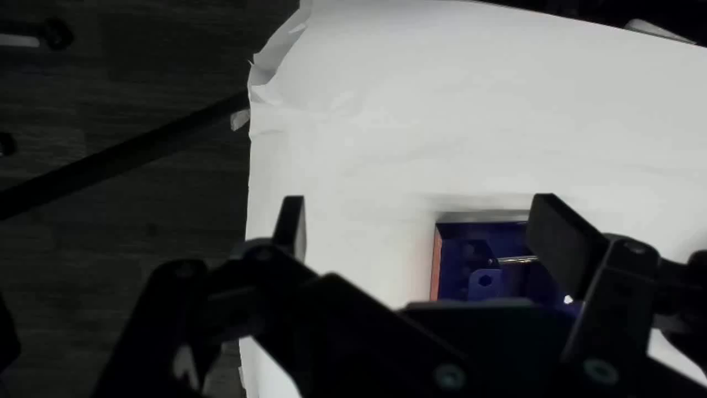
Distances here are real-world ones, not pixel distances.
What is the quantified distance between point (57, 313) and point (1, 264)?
25.5cm

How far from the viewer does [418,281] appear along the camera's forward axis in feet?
1.37

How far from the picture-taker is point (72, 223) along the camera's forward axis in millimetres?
1385

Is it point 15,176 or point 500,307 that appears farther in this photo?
point 15,176

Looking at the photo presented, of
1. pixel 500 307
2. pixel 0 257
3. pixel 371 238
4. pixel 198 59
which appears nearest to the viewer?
pixel 500 307

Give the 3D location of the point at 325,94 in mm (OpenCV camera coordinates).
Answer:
(-26, -92, 351)

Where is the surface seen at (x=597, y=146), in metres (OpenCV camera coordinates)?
(0.217, -0.049, 0.364)

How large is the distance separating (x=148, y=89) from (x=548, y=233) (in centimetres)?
124.8

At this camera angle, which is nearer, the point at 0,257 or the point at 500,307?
the point at 500,307

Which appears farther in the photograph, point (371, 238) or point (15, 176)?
point (15, 176)

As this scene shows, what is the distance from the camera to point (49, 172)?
1.26 metres

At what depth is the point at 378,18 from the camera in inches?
12.78

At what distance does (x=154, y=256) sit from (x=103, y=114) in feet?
1.66

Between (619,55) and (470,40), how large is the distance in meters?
0.12

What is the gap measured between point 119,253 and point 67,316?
372 millimetres

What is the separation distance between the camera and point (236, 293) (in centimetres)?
10.2

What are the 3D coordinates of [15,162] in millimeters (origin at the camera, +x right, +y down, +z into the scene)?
(-1049, -117, 1249)

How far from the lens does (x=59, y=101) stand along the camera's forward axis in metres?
1.18

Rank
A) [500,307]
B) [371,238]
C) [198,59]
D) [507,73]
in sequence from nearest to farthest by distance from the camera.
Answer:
[500,307] → [507,73] → [371,238] → [198,59]

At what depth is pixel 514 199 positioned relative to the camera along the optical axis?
0.39 metres

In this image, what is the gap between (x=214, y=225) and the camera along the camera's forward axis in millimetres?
1366

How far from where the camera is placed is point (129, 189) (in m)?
1.33

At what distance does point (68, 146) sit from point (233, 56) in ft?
1.95
